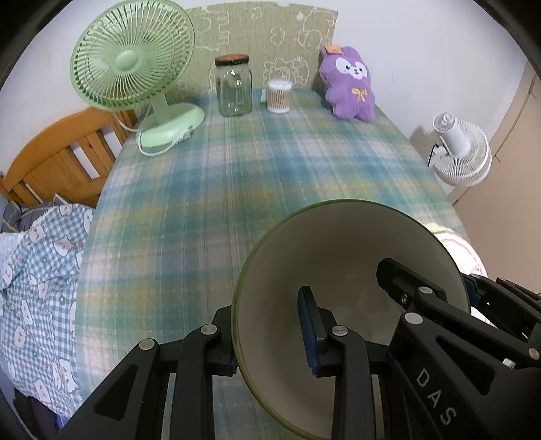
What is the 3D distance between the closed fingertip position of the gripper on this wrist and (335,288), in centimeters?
4.2

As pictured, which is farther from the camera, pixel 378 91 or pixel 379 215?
pixel 378 91

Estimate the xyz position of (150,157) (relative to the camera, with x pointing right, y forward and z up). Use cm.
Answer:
(-24.2, 33.8, 15.6)

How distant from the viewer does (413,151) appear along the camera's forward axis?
390 mm

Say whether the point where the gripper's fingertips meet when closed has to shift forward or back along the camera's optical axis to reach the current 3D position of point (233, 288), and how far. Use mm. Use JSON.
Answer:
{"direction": "forward", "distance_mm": 101}

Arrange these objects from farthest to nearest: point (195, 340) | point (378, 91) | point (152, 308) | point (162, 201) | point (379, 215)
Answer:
point (378, 91) > point (162, 201) > point (152, 308) > point (379, 215) > point (195, 340)

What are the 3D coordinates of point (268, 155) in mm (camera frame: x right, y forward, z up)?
(-7, 340, 140)

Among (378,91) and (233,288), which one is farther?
(378,91)

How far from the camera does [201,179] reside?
30.9 centimetres

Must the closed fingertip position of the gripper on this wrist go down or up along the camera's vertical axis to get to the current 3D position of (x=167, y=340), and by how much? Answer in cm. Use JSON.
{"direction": "down", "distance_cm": 8.5}

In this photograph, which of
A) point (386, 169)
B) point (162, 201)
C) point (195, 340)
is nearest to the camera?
point (195, 340)

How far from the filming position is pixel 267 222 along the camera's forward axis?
10.83 inches

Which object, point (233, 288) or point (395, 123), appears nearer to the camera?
point (233, 288)

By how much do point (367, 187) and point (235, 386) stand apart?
13.52 inches

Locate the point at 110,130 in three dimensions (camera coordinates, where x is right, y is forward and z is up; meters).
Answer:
(-0.500, 0.431, 0.327)

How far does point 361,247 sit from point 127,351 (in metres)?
0.278

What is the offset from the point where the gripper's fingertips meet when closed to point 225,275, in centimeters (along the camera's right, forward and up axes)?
(-5.6, 10.7, -1.1)

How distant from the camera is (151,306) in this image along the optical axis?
0.213 meters

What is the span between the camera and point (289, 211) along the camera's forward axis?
0.285 metres

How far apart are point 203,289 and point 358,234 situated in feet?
0.604

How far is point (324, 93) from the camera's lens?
0.475 m

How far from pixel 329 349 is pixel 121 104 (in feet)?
1.361

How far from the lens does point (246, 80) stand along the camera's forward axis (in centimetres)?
33.1

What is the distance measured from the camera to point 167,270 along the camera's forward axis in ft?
0.776

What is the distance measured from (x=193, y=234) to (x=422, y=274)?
0.838ft

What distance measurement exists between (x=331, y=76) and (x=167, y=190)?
0.440 meters

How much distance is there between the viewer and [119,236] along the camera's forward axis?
255 mm
